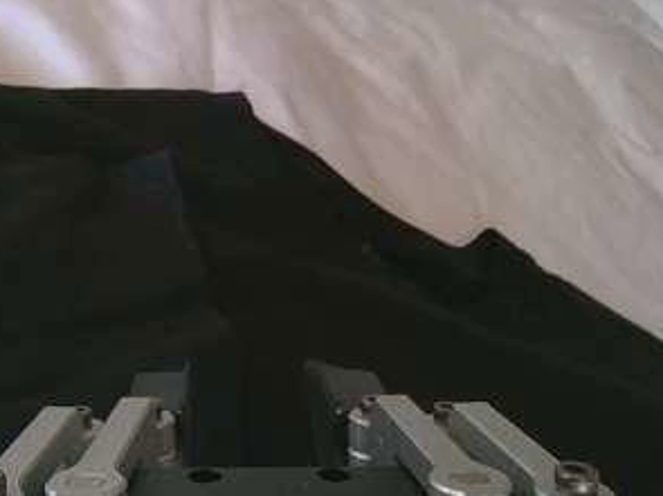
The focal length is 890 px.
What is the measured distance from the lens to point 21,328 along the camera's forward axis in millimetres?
250

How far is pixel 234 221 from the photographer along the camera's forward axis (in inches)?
14.05

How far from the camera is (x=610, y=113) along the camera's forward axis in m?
0.799

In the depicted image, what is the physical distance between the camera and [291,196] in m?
0.396

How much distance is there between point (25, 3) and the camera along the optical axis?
420mm

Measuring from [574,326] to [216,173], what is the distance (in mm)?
215

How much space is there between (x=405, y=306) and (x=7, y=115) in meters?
0.180

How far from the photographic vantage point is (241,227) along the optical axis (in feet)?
1.164

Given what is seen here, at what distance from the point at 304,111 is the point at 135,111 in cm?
11.3

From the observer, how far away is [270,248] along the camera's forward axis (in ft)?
1.173

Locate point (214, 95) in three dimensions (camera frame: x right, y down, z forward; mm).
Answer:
(-54, -71, 407)

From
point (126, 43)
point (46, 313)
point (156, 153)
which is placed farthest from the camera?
point (126, 43)

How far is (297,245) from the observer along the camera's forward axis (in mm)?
372

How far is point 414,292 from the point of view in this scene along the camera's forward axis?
0.403 m

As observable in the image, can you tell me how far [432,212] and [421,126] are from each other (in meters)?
0.095

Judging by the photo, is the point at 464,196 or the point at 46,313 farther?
the point at 464,196

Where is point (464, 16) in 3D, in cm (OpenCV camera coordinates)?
(11.9, -21.2, 82.2)

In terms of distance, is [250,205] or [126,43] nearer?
[250,205]

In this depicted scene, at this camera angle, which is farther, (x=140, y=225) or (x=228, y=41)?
(x=228, y=41)

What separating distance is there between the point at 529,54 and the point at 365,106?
1.100 ft

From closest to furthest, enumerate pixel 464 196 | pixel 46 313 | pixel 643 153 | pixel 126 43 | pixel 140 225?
pixel 46 313 < pixel 140 225 < pixel 126 43 < pixel 464 196 < pixel 643 153

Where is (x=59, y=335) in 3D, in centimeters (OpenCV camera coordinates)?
(-8.0, 2.6, 25.5)

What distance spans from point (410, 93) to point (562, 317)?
0.192 metres
